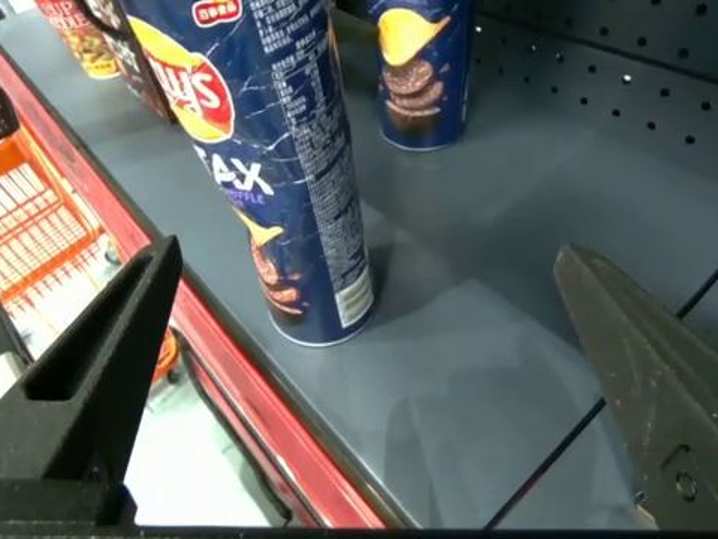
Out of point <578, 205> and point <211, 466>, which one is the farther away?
point <211, 466>
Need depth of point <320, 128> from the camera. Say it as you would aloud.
eighteen centimetres
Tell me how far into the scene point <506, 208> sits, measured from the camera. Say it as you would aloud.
thirty-three centimetres
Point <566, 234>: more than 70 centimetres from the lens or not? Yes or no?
no
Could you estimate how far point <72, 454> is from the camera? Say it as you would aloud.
seven centimetres
